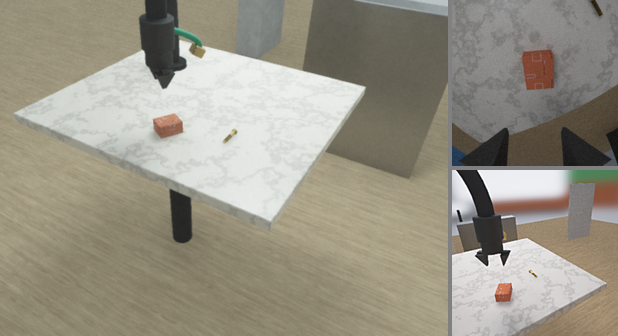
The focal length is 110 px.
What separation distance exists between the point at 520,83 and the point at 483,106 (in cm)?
13.3

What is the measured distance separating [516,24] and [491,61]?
8.5 cm

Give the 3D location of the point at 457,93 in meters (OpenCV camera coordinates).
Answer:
(-0.210, 0.028, 0.237)

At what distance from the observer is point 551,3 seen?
140 millimetres

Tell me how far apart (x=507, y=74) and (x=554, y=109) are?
0.465ft

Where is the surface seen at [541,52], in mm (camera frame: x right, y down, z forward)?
(11, -48, 168)

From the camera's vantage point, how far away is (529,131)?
1.713 m

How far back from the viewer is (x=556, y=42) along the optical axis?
6.93 inches

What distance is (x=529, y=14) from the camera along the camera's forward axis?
0.496ft

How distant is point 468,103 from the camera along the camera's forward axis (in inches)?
10.06

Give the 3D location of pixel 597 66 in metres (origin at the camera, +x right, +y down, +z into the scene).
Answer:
(0.133, -0.035, 0.199)

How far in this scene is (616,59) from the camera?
0.615 feet

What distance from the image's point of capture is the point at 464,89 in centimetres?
23.0

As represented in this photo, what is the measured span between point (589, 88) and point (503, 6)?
0.243 meters

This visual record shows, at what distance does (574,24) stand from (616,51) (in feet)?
0.376

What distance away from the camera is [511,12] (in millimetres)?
148

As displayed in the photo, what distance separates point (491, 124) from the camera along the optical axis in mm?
302
